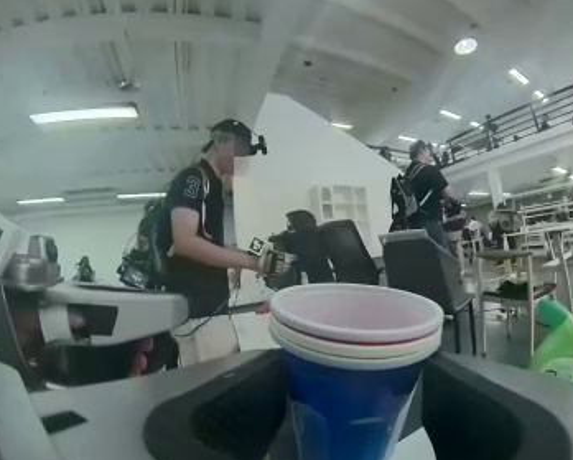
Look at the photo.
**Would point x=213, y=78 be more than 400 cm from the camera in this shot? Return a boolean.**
false

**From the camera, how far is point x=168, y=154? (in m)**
3.928 m

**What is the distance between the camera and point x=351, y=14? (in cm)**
406.0 cm

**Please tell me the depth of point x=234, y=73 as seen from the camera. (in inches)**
89.7 in

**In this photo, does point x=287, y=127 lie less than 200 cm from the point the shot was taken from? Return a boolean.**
false

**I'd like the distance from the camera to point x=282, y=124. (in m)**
3.921 m

